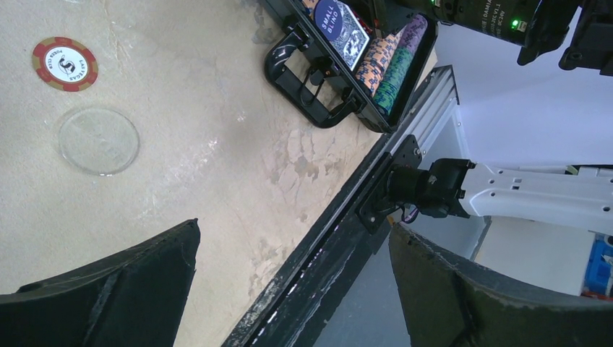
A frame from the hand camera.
Which way is the poker chip near (64, 63), left or right of the gripper jaws?
1. right
2. left
2. left
What forward advance puts the fingertips level with the poker chip near (64, 63)?
1. 5.7 in
2. 2.7 in
1. 5.7 in
